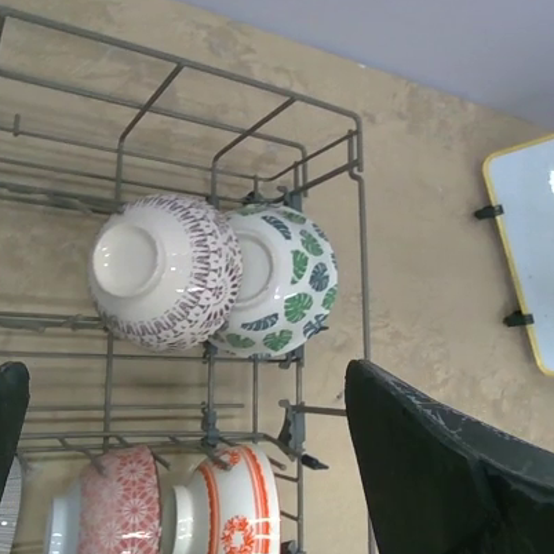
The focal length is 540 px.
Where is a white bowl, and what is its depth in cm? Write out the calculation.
Pixel: (167, 257)
Opposite edges: (165, 195), (165, 349)
Size in the image = 349 - 195 = 154 px
True size ≈ 10.2 cm
Depth = focal length · true size / size in the image = 540 · 10.2 / 154 = 35.8 cm
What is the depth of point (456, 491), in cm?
8.2
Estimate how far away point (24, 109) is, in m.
0.455
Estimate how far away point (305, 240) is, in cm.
38.1
